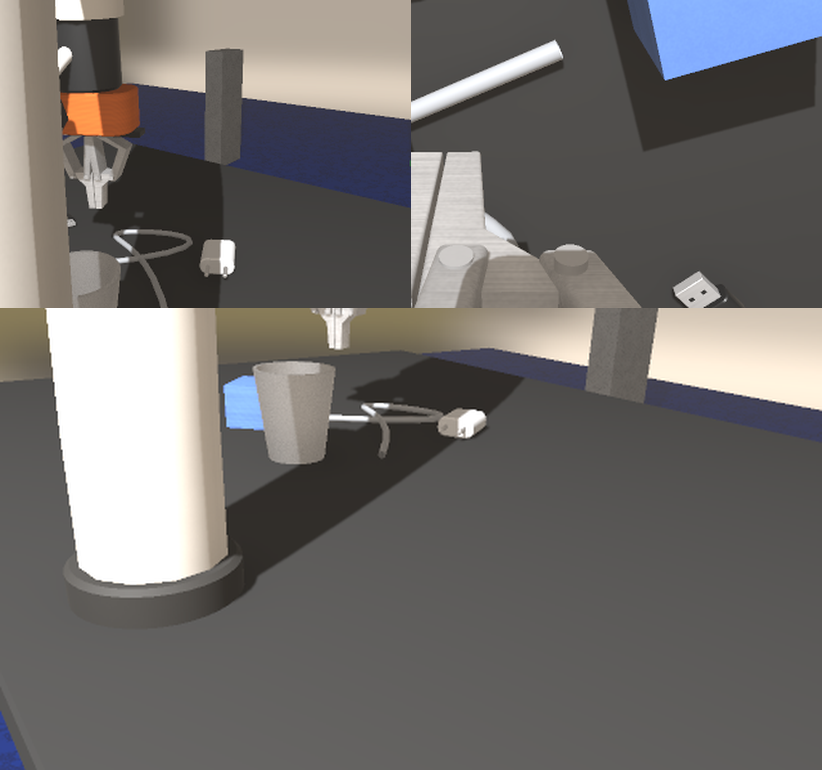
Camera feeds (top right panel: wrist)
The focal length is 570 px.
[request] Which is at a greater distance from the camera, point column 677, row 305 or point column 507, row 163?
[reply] Point column 677, row 305 is deeper.
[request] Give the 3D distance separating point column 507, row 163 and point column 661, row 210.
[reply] approx 58 millimetres
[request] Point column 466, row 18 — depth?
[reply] Roughly 167 millimetres from the viewpoint.
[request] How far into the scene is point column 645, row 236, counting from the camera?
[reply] Depth: 216 millimetres.
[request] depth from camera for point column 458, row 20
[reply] 166 millimetres.
